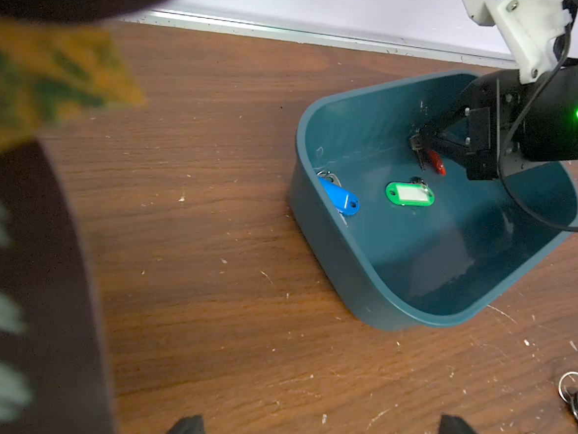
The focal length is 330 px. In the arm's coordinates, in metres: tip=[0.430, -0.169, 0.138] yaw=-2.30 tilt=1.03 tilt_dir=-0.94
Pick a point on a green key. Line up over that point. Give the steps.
Green key: pixel (410, 195)
Spot straight below the gripper: (245, 430)
Offset right in the picture ~ 0.132 m
Offset up in the picture ~ 0.178 m
Picture right, in the arm's axes = (cos(yaw), sin(yaw)) = (cos(-2.30), sin(-2.30)) = (-0.666, -0.746)
Picture up, in the arm's axes = (-sin(yaw), cos(yaw)) = (0.746, -0.666)
Move = offset right * picture right + offset up * picture up = 0.132 * (-0.666, -0.746) + 0.178 * (0.746, -0.666) = (0.045, -0.217) m
Goal = tip + move = (0.430, -0.169) + (0.045, -0.217) = (0.475, -0.386) m
Length of the move = sqrt(0.045**2 + (-0.217)**2) = 0.222 m
Lined up before moving (within 0.02 m)? 0.222 >= 0.02, so no
